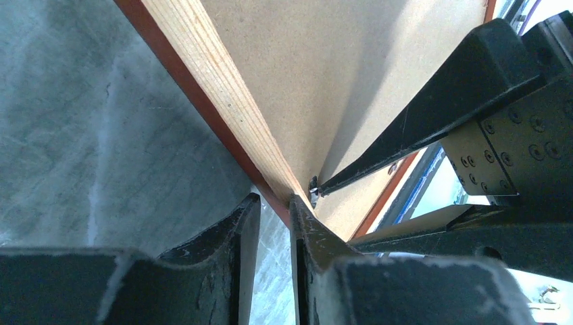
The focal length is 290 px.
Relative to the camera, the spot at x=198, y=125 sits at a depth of 11.6 cm.
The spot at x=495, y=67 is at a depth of 8.5 cm.
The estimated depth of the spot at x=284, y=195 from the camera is 14.1 cm.
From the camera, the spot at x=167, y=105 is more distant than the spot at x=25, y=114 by 2.8 cm.
